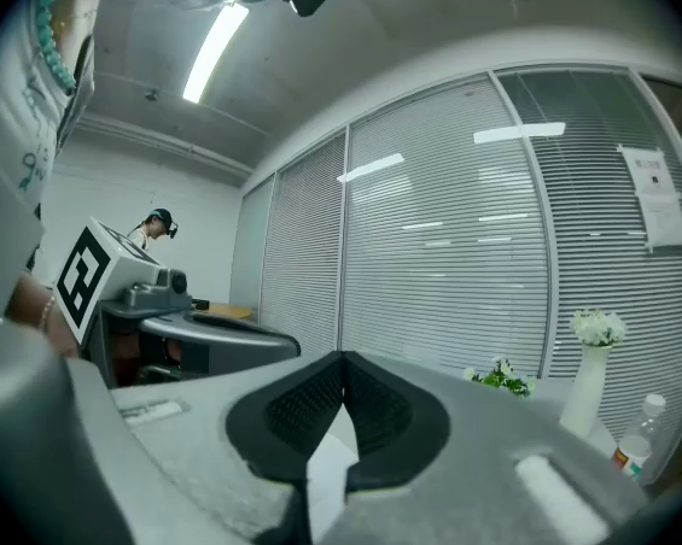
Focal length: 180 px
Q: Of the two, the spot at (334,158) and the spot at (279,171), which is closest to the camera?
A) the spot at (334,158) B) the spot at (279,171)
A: A
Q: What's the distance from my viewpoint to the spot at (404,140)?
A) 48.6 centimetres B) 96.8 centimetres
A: B
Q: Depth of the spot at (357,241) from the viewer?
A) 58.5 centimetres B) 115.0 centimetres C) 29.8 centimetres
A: B
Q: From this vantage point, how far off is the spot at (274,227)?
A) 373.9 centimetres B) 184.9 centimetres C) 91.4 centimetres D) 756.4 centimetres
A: B
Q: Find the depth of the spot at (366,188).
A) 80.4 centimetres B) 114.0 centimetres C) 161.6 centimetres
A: B
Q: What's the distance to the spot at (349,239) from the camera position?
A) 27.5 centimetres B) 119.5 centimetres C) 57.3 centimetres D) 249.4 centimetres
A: B
